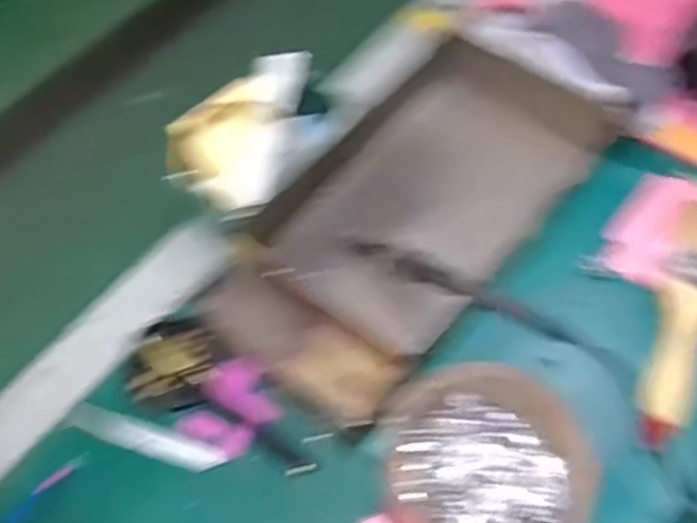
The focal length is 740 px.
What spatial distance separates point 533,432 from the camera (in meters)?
0.50

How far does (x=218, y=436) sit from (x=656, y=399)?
296 millimetres

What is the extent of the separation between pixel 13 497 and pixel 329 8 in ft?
1.77

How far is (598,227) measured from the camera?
0.58m

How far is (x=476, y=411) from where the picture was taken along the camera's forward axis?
20.01 inches

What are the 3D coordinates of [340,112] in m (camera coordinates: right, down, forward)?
(-0.006, -0.118, 0.586)

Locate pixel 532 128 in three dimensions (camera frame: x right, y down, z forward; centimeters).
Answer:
(14.5, -10.5, 58.4)

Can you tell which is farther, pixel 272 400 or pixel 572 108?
pixel 572 108

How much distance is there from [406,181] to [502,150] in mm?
78

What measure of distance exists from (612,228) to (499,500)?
0.24m

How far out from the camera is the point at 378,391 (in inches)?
18.90

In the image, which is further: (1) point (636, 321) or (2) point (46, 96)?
(2) point (46, 96)

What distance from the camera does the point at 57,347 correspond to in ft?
1.83

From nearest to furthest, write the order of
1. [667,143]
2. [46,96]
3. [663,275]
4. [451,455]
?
[451,455]
[663,275]
[667,143]
[46,96]

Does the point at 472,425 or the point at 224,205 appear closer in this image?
the point at 472,425

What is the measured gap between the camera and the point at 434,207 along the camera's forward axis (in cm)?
58.0

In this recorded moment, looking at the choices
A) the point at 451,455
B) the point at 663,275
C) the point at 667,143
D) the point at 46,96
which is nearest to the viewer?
the point at 451,455

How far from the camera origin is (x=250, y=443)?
0.51 metres

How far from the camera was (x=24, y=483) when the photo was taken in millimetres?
481

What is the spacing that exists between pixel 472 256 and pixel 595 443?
160mm

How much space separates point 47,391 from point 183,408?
0.11m

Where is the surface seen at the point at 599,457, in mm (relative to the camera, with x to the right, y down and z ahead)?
(166, 129, 488)

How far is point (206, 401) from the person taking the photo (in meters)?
0.52
